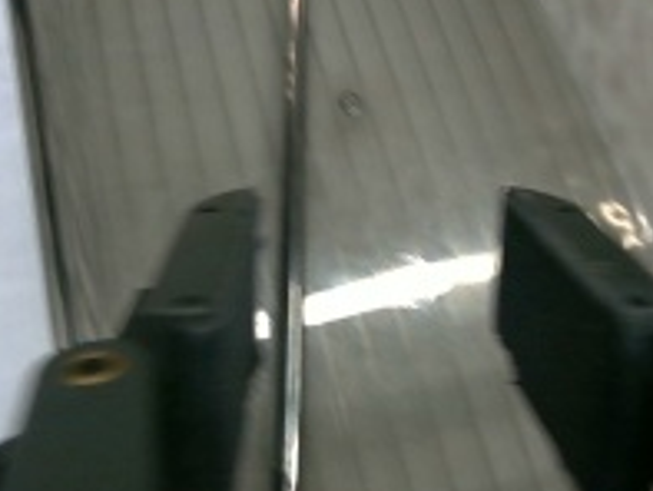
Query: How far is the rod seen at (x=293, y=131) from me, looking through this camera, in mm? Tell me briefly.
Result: The rod seen at (x=293, y=131) lies at roughly 204 millimetres from the camera.
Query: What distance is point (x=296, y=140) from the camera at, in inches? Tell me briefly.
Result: Point (x=296, y=140) is at a depth of 8.0 inches.
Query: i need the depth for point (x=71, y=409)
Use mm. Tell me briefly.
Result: Along the camera's viewing axis, point (x=71, y=409) is 63 millimetres out.
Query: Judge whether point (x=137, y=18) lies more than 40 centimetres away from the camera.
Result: No
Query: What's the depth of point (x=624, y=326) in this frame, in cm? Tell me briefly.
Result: Looking through the camera, point (x=624, y=326) is about 7.4 centimetres away.
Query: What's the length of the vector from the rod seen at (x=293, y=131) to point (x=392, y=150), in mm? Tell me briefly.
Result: Point (x=392, y=150) lies at a distance from the rod seen at (x=293, y=131) of about 29 millimetres.
